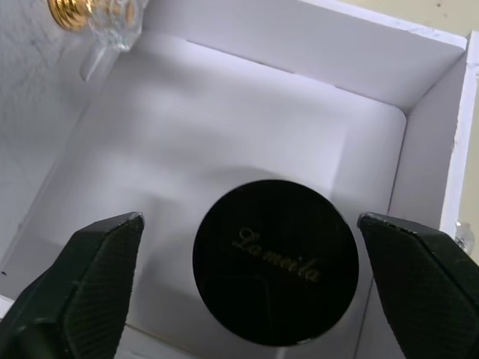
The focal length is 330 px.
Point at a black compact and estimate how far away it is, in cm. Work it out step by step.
Position in the image: (276, 256)
Endpoints: (275, 180), (275, 346)
Size in the image = 346 - 180 = 166 px
Actual size ≈ 4.2 cm
Depth = focal length * actual size / size in the image = 330 * 4.2 / 166 = 8.3 cm
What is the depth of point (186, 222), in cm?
11.9
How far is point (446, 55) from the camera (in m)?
0.11
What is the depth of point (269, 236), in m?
0.09
